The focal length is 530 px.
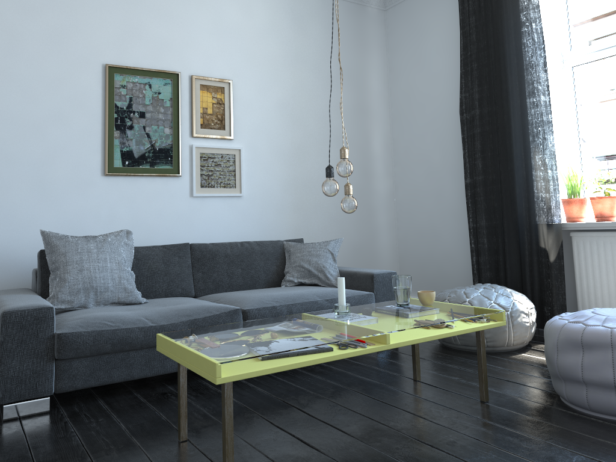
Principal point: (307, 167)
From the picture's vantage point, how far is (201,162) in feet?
13.7

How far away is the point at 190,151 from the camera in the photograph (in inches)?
163

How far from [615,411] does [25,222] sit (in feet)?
11.2

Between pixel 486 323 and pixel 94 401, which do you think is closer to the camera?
pixel 486 323

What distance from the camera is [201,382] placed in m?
2.83

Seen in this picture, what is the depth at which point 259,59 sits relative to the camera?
457 cm

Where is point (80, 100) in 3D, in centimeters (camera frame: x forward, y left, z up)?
(373, 160, 48)

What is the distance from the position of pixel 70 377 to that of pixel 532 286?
3.03 metres

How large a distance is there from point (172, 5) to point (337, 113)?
5.72ft

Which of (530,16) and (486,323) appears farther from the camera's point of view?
(530,16)

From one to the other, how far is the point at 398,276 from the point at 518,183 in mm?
1674

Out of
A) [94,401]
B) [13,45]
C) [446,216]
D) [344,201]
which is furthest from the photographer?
[446,216]

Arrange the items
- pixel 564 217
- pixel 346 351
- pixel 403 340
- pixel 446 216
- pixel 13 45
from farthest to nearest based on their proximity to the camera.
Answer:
pixel 446 216 > pixel 564 217 > pixel 13 45 > pixel 403 340 > pixel 346 351

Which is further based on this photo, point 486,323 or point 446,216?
point 446,216

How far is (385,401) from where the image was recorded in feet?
7.95

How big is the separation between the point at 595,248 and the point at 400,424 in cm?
219

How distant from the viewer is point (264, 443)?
2.00 metres

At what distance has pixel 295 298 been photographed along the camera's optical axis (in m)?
3.22

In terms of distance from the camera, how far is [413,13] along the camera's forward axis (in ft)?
16.7

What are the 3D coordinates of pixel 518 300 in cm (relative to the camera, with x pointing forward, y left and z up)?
(330, -131, -83)

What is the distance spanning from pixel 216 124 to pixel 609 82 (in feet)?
9.98

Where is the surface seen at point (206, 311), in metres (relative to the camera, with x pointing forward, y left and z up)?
(2.90, 0.56, -0.79)

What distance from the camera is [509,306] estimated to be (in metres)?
3.24
